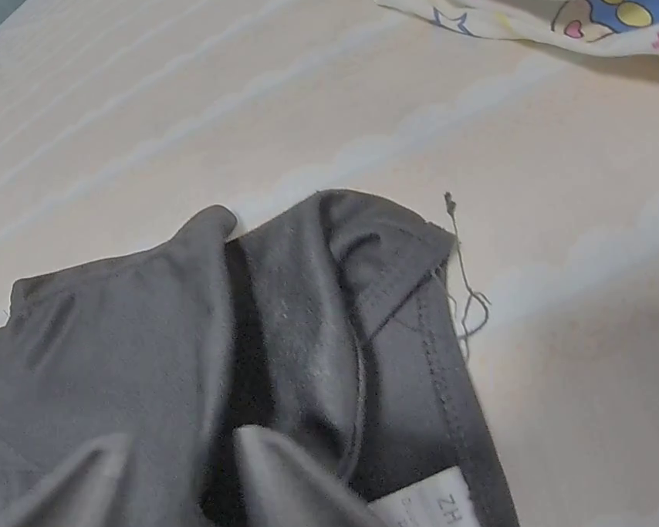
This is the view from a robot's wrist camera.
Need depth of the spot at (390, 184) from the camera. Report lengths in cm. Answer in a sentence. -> The spot at (390, 184) has a depth from the camera of 15.7 centimetres.
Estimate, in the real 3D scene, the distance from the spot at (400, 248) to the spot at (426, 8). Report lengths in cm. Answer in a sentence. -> The actual distance between the spot at (400, 248) and the spot at (426, 8) is close to 13.4 centimetres.
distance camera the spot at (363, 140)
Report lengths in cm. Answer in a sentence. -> Along the camera's viewing axis, the spot at (363, 140) is 17.0 centimetres out.
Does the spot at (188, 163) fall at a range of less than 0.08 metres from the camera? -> No
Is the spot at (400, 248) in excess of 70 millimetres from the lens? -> Yes
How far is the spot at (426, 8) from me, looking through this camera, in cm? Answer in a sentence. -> The spot at (426, 8) has a depth from the camera of 18.3 centimetres.
